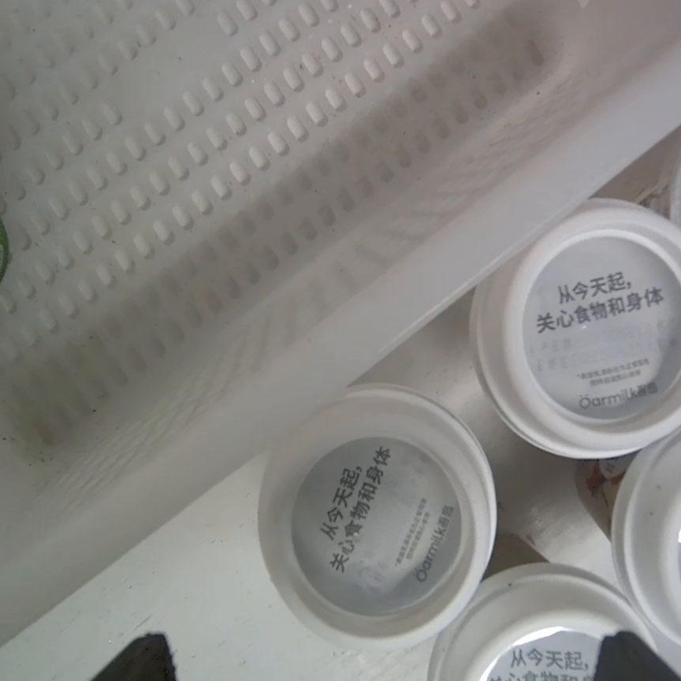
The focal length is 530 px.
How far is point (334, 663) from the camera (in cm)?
22.7
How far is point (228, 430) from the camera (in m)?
0.12
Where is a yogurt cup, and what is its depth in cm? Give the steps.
Pixel: (379, 501)
Endpoints: (282, 597), (477, 443)
Span in pixels = √((477 - 282)² + (597 - 443)²) = 248 px
Real span ≈ 6.9 cm
Depth = focal length × real span / span in pixels = 530 × 6.9 / 248 = 14.7 cm
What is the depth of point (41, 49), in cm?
21.2
